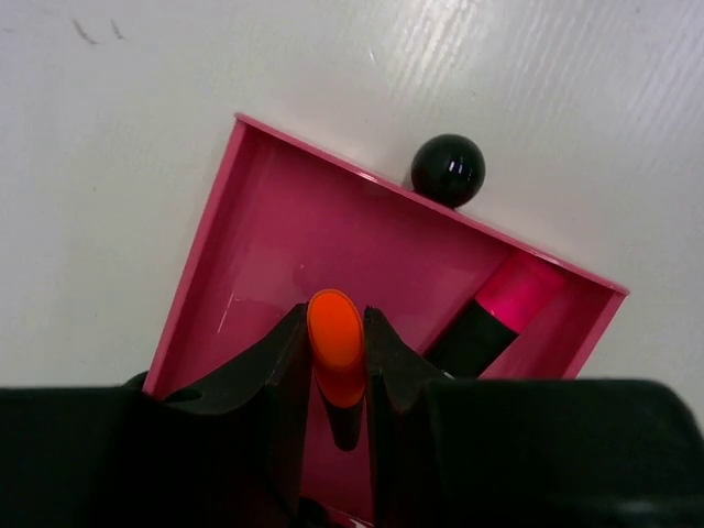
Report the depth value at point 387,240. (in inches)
8.2 in
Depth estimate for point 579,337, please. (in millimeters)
183 mm
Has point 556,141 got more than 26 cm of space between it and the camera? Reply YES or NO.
NO
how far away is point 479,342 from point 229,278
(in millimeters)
125 mm
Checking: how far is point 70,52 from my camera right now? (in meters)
0.204 m
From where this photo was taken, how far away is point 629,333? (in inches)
8.4 in
